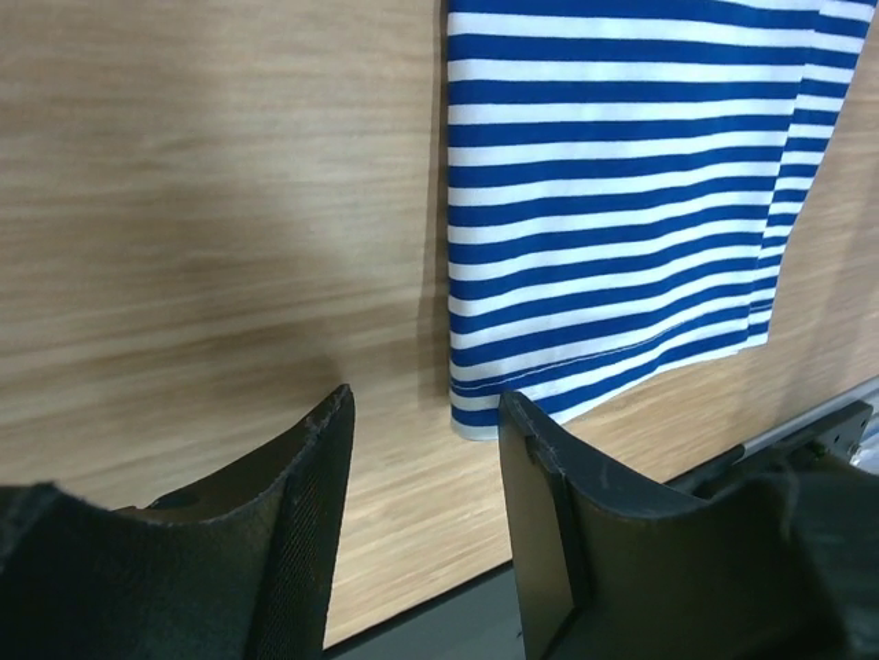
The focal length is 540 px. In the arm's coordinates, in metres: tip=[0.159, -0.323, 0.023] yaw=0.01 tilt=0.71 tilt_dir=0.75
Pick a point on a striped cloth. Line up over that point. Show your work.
Striped cloth: at (639, 140)
Where the gripper would land: (404, 378)
Offset right in the picture: about 0.081 m
Offset up in the picture: about 0.064 m
Picture right, in the arm's axes = (cos(yaw), sin(yaw)) = (cos(0.01), sin(0.01)) = (1.000, 0.010)
Picture up, in the arm's axes = (-sin(yaw), cos(yaw)) = (-0.010, 1.000)
Move = offset right * picture right + offset up * picture up = 0.081 * (1.000, 0.010) + 0.064 * (-0.010, 1.000) = (0.080, 0.065) m
Goal = tip + move = (0.159, -0.323) + (0.080, 0.065) = (0.239, -0.258) m
Distance to move = sqrt(0.080^2 + 0.065^2) = 0.103 m
Already lined up (within 0.02 m)? 0.103 >= 0.02, so no
